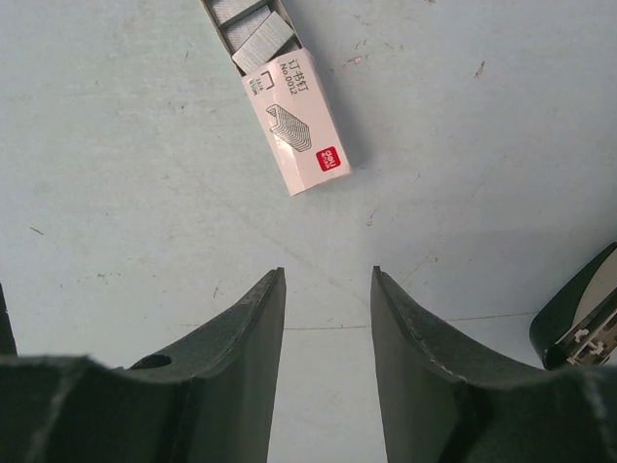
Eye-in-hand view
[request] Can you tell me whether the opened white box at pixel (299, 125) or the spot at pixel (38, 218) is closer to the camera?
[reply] Should be the opened white box at pixel (299, 125).
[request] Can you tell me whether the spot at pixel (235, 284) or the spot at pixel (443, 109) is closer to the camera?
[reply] Should be the spot at pixel (443, 109).
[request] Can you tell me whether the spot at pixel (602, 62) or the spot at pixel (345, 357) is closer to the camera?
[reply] Should be the spot at pixel (602, 62).
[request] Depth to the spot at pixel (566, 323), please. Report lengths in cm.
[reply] Its depth is about 18.4 centimeters.
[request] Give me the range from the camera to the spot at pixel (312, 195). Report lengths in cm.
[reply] 20.1 centimeters.
